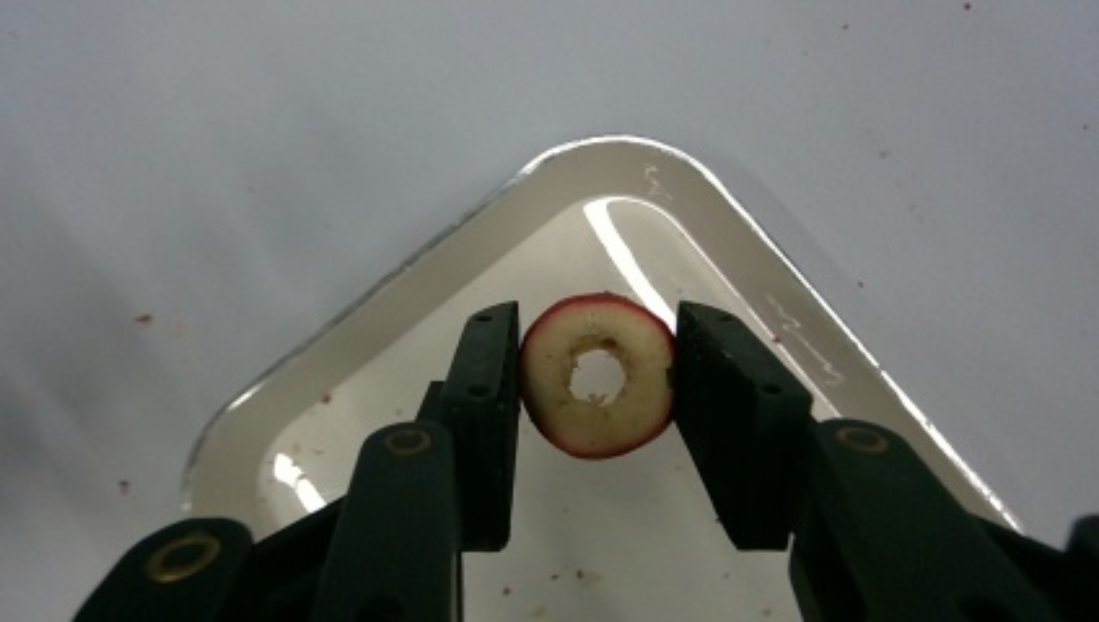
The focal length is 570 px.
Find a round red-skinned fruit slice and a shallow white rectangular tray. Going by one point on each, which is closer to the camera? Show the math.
Round red-skinned fruit slice: at (597, 426), depth ≈ 8.0 cm
Shallow white rectangular tray: at (615, 218), depth ≈ 14.2 cm
Depths: 8.0 < 14.2
Answer: round red-skinned fruit slice
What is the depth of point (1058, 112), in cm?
13.2
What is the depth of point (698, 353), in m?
0.086
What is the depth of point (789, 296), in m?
0.122
